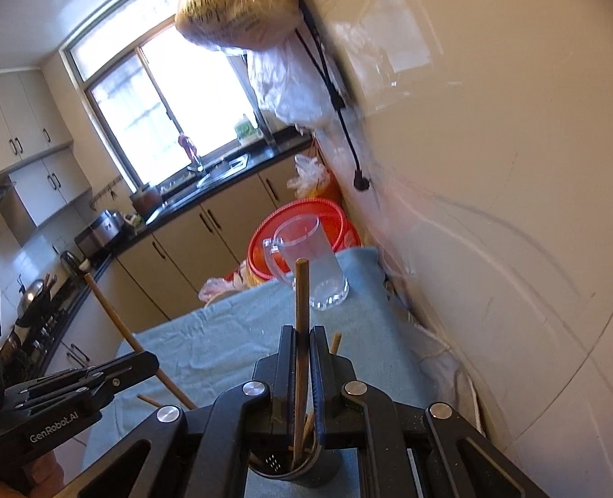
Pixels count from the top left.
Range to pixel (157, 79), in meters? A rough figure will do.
About 1.53 m
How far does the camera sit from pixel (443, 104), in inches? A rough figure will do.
About 8 in
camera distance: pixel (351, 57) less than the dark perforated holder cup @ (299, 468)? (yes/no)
No
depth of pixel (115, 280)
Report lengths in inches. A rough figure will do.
About 56 in
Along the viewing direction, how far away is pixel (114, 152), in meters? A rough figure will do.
About 1.69 m
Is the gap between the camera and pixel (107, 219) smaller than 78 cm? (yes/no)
No
